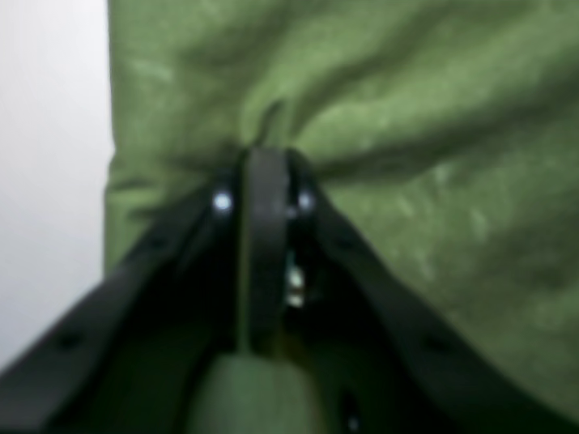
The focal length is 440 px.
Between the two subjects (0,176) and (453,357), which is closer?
(453,357)

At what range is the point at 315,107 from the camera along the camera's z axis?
0.403 feet

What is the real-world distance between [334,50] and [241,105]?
30 mm

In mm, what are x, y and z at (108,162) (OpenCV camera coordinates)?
(-50, -15, 117)

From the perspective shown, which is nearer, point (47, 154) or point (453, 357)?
point (453, 357)

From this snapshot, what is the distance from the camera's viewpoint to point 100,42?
0.391ft

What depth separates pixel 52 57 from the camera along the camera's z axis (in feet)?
0.38

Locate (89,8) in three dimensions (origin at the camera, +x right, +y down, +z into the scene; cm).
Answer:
(-5.7, -6.0, 11.9)

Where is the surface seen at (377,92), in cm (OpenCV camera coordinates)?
(2.5, -3.5, 12.6)

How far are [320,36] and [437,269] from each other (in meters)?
0.07

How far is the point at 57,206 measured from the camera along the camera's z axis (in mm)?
116

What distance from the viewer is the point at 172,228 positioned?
0.09 meters

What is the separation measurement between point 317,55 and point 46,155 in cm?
8.0

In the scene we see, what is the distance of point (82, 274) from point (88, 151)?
1.33 inches

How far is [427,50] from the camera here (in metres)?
0.13

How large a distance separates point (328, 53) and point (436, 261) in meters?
0.06

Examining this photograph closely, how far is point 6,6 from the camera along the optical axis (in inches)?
4.57

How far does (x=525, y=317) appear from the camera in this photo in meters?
0.13

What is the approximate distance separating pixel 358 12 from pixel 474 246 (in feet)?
0.23

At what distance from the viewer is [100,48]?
11.9 centimetres
